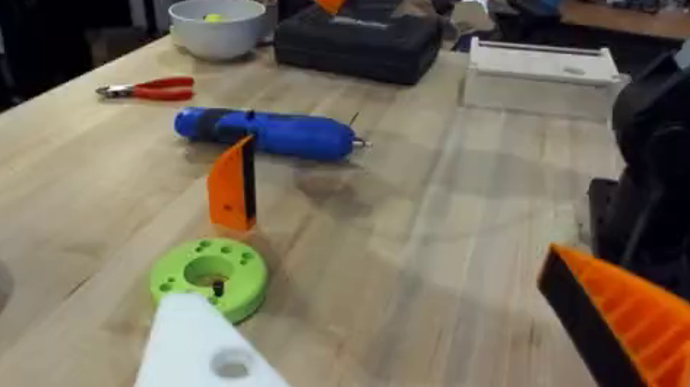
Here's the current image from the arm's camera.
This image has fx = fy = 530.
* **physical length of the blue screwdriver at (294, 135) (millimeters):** 210
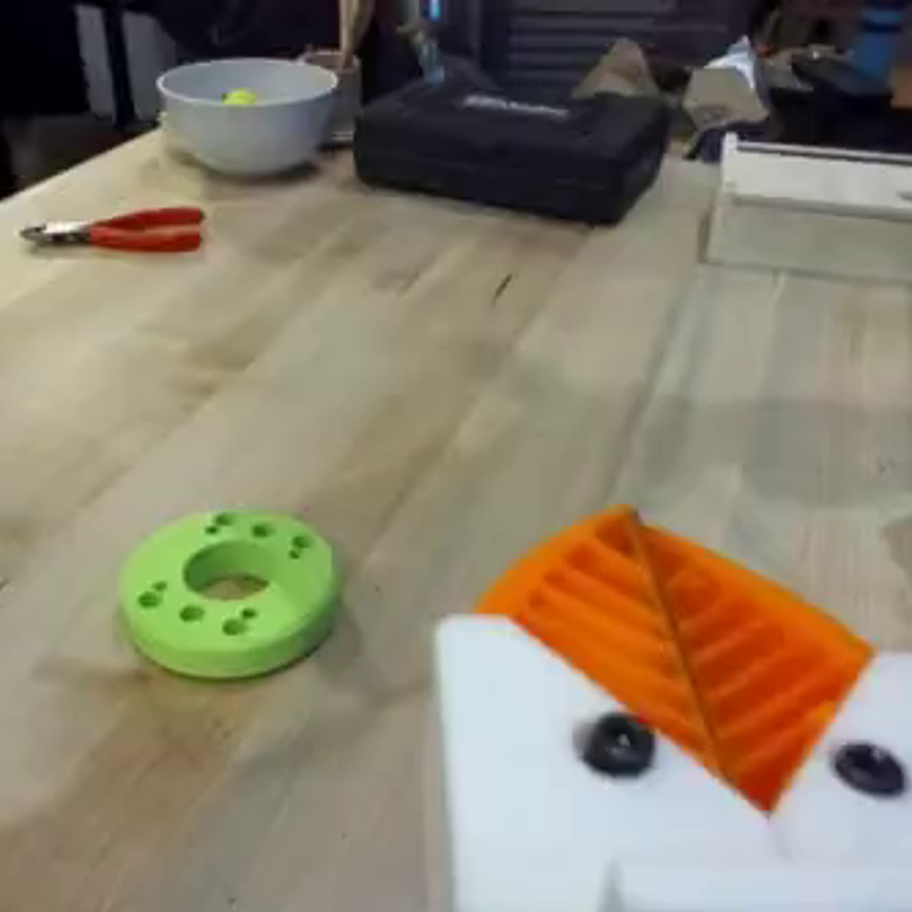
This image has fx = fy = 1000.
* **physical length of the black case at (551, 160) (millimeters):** 246
